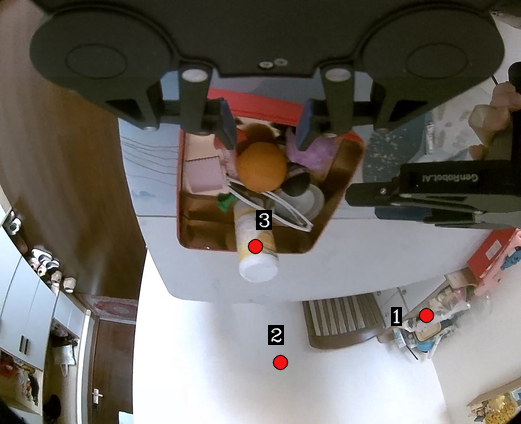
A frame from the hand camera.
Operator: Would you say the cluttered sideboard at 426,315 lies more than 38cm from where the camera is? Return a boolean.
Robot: true
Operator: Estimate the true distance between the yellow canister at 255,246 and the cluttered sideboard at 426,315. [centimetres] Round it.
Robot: 106
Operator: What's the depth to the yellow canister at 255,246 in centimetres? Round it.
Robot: 26
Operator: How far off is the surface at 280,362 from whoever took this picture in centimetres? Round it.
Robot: 98
